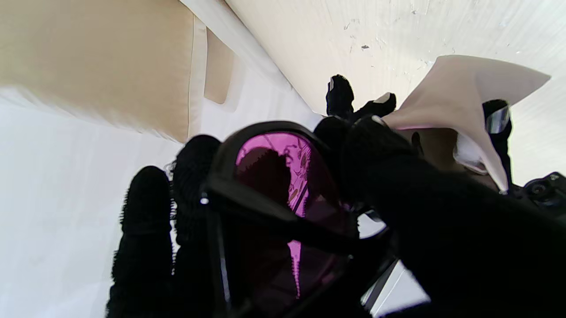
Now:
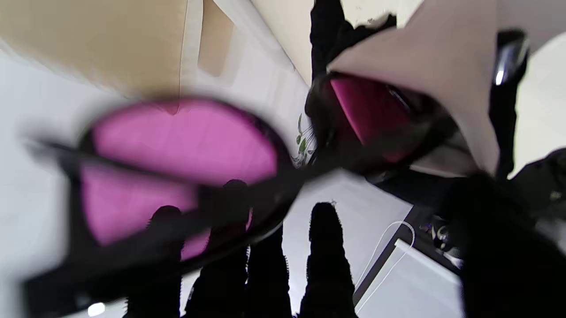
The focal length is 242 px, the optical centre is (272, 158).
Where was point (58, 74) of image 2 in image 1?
[79, 118]
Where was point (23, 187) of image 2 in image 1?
[47, 228]
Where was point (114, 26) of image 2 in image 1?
[128, 68]
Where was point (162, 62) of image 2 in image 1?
[172, 96]
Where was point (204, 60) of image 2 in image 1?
[209, 89]
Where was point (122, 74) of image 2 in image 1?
[136, 111]
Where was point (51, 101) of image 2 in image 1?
[73, 143]
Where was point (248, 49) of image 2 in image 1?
[248, 75]
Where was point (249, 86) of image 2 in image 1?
[251, 109]
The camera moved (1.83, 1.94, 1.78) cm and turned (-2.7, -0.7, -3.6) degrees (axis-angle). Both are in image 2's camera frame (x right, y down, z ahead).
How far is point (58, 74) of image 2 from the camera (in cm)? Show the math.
Same point in image 1: (79, 118)
Lens distortion: small
Corrected for the turn = (79, 118) rotated by (2.7, 0.7, 3.6) degrees = (85, 95)
Disparity in x = 85 - 58 = 27 px
Pixels from centre = 85 - 272 = -187 px
Depth = (focal length * move right - pixels from centre * move ahead) / disparity = (242 * 1.83 - (-187) * 1.78) / 27 = (442.86 - (-332.86)) / 27 = 775.72 / 27 = 28.7 cm
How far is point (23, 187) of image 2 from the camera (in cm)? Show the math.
Same point in image 1: (47, 228)
Lens distortion: too large to triangulate
Depth: about 27.8 cm
